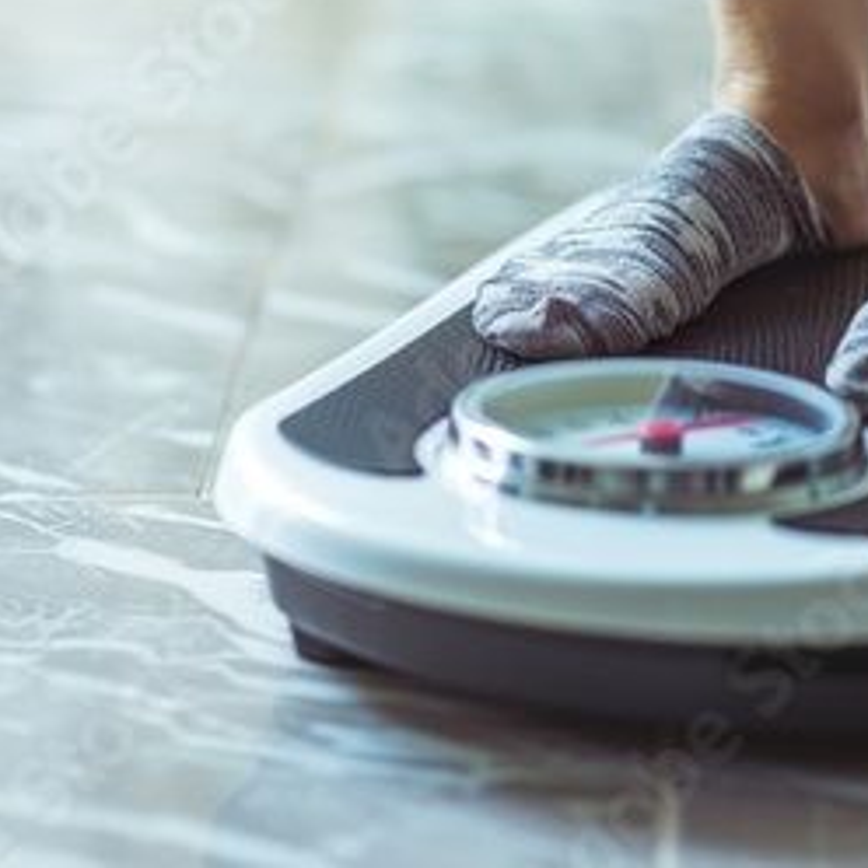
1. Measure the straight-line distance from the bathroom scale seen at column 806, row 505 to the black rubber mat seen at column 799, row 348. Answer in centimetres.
17 cm
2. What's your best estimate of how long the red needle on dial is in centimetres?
7 cm
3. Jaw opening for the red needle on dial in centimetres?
1 cm
